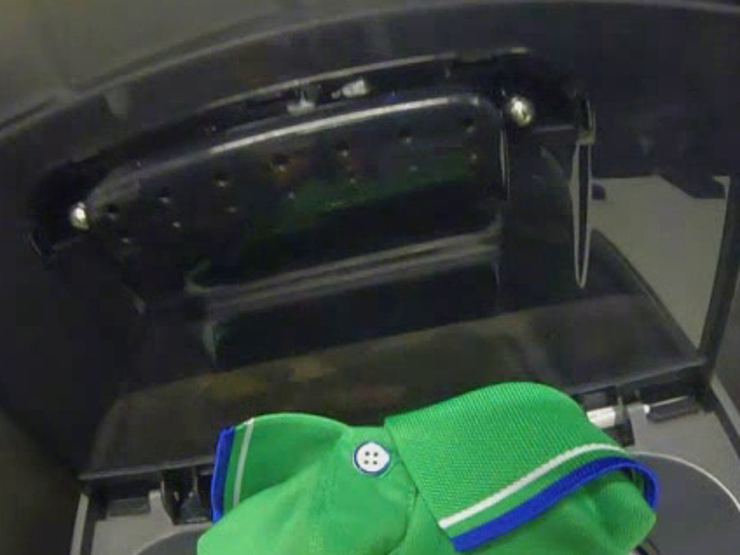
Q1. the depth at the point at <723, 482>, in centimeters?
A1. 22.0 cm.

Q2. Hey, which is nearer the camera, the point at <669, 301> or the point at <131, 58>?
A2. The point at <669, 301>.

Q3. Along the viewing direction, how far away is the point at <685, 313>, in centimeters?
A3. 25.2 cm.

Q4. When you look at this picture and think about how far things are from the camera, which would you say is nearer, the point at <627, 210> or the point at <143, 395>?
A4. The point at <627, 210>.

